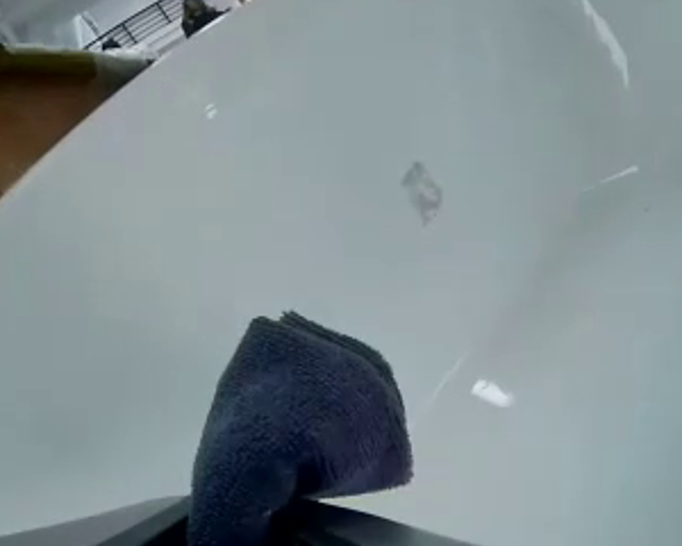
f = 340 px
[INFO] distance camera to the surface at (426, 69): 37.0 cm
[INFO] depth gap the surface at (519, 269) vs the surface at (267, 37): 17.8 cm
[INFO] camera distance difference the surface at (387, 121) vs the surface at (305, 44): 6.4 cm
